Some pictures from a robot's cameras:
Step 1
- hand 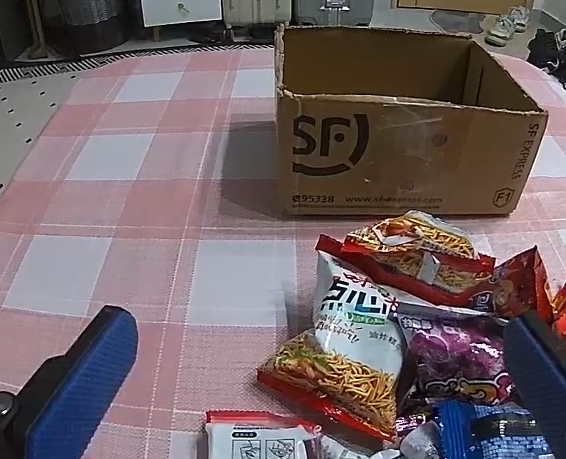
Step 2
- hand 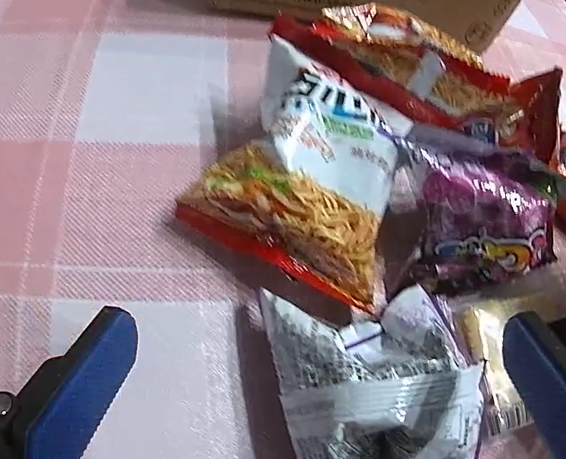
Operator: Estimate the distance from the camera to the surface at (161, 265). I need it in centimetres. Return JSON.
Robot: {"result_cm": 20.0}
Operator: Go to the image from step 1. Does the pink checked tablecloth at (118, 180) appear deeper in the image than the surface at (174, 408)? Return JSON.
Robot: {"result": true}
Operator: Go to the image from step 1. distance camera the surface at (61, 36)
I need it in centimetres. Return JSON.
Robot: {"result_cm": 223.5}
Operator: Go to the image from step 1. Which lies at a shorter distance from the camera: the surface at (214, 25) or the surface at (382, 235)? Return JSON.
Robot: {"result": "surface at (382, 235)"}
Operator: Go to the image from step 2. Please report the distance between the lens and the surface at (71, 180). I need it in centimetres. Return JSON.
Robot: {"result_cm": 20.9}
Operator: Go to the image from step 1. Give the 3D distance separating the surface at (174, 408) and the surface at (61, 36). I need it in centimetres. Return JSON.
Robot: {"result_cm": 264.8}
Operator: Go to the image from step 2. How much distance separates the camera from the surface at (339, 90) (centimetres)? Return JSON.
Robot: {"result_cm": 19.0}
